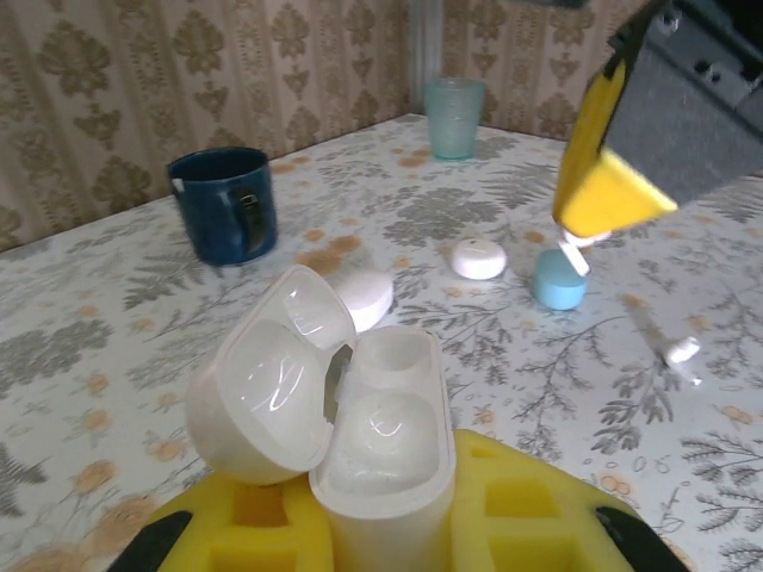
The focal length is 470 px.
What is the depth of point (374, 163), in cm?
65.0
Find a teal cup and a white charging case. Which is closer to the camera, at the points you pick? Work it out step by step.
Teal cup: at (454, 100), depth ≈ 59.7 cm
White charging case: at (370, 434), depth ≈ 7.3 cm
Depths: 7.3 < 59.7
Closer: white charging case
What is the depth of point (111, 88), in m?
0.505
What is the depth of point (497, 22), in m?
0.750
